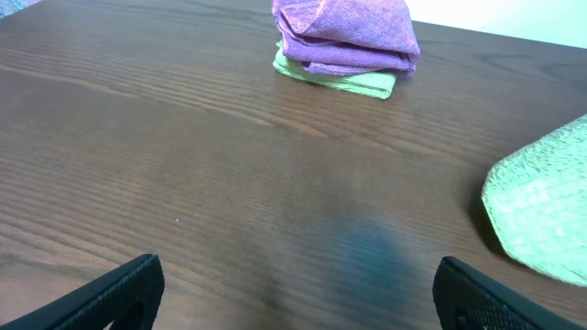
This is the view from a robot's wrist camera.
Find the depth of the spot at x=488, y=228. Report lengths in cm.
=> It's about 25.3 cm away.
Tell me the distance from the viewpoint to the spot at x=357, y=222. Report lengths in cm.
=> Its depth is about 24.9 cm.
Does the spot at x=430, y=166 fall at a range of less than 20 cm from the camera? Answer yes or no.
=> no
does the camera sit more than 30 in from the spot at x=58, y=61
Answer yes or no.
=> no
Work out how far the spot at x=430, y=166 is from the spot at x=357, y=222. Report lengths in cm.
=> roughly 10.7 cm
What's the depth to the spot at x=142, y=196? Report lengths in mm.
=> I'd estimate 253 mm.
